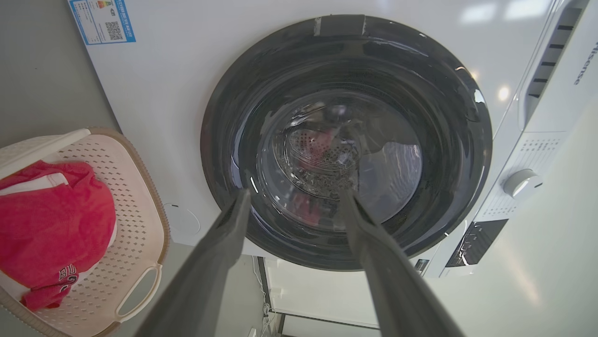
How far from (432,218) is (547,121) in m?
0.222

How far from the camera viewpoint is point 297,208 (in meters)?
0.487

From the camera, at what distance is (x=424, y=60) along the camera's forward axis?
0.917 ft

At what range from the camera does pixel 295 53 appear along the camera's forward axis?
300 mm

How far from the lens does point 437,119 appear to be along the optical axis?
0.325m

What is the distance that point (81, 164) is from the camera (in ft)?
1.115

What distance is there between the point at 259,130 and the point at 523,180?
0.451m

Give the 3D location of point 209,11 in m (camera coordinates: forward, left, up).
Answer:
(0.304, 0.120, 0.205)

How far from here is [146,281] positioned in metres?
0.407

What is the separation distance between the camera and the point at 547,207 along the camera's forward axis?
42.5cm

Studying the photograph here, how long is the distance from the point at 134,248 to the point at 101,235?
0.065 metres

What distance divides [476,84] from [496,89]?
4.4 cm

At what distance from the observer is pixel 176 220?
57.0 centimetres

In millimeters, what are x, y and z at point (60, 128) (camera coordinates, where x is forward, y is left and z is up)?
(348, 379, 54)

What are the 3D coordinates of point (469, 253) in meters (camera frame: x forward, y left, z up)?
(0.483, -0.378, -0.202)

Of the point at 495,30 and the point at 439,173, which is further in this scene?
the point at 439,173

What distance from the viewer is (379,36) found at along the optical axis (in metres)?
0.272

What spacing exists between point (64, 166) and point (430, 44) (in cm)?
53.5

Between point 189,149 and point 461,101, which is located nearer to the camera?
point 461,101

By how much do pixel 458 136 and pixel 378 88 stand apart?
13.6 centimetres
